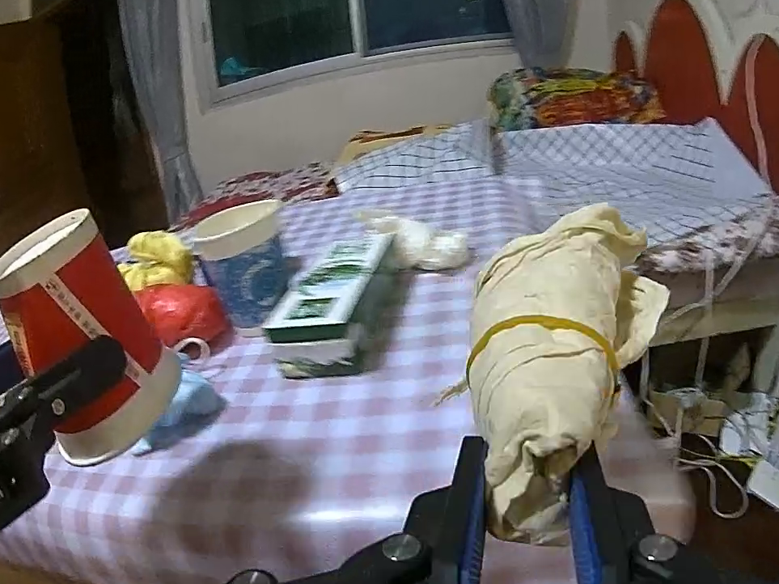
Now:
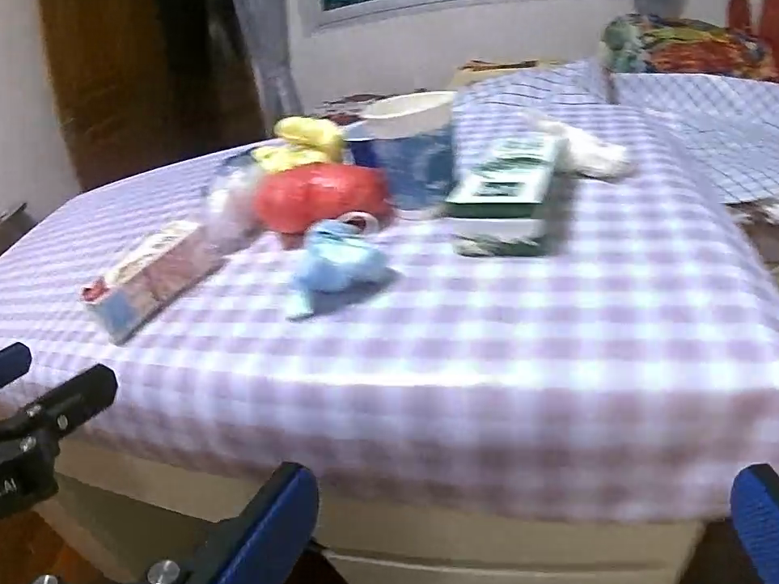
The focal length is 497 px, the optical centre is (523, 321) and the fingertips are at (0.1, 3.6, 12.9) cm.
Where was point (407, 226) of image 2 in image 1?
[243, 345]
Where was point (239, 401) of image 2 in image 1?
[97, 538]
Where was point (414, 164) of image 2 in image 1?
[241, 283]
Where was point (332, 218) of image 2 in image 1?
[170, 345]
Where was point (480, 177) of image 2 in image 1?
[299, 294]
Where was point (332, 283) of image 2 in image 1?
[165, 418]
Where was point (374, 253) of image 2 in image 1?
[199, 386]
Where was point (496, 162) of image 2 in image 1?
[319, 273]
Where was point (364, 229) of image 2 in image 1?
[199, 355]
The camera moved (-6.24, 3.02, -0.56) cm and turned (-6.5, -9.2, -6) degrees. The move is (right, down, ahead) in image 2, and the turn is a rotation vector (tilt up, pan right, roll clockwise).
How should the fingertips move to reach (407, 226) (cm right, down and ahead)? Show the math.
Match in image 1: (243, 345)
Lens distortion: too large to triangulate
Depth by eye ≈ 34.9 cm
Right of the camera ≈ -8.4 cm
Down from the camera ≈ -6.9 cm
Offset = (right, down, depth) − fingertips = (-8.4, -6.9, 34.9) − (0.1, 3.6, 12.9) = (-8.5, -10.5, 22.0) cm
Between the fingers? no
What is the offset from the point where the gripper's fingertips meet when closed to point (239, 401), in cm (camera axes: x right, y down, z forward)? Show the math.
Match in image 1: (97, 538)
Lens distortion: too large to triangulate
Depth by eye ≈ 22.7 cm
Right of the camera ≈ -14.8 cm
Down from the camera ≈ 4.2 cm
Offset = (right, down, depth) − fingertips = (-14.8, 4.2, 22.7) − (0.1, 3.6, 12.9) = (-14.9, 0.6, 9.8) cm
Between the fingers? no
